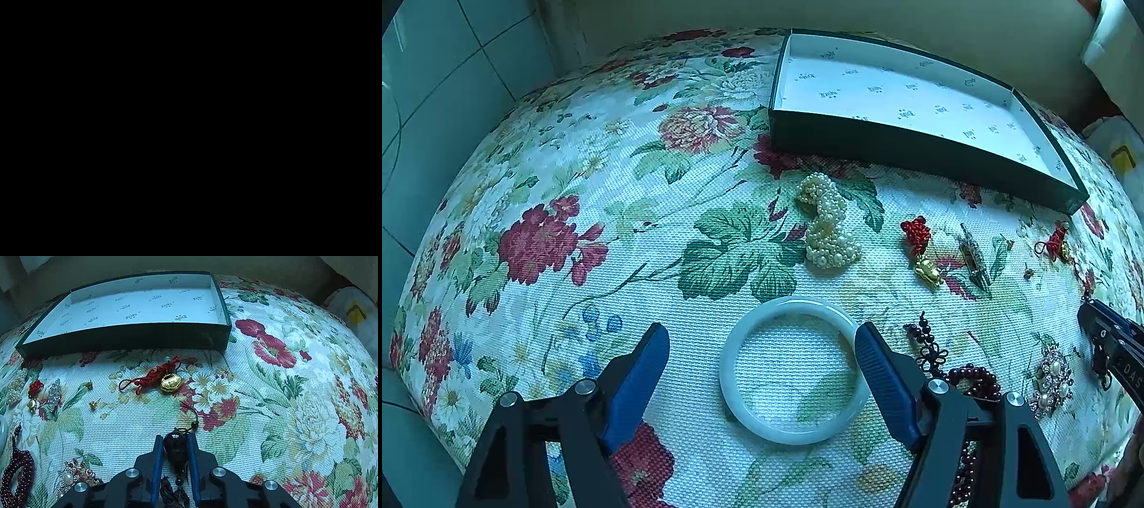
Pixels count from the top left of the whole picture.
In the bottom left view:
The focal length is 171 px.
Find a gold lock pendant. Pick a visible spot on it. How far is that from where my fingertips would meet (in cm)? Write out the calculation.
Where the fingertips would meet: pixel (176, 445), depth ≈ 12.9 cm
Gold lock pendant: pixel (167, 379), depth ≈ 15.6 cm
Forward = object depth − fingertip depth = 15.6 − 12.9 = 2.7 cm
Right of the fingertips ≈ -0.9 cm
Down from the fingertips ≈ -5.4 cm
Total distance = √(forward² + right² + down²) = √(2.7² + (-0.9)² + (-5.4)²) = 6.1 cm
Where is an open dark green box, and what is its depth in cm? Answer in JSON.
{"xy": [130, 340], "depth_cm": 17.7}
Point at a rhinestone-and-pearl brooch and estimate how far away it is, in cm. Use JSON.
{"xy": [74, 476], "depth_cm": 10.3}
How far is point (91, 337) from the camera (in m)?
0.172
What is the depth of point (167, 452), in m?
0.119
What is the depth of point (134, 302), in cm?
26.1
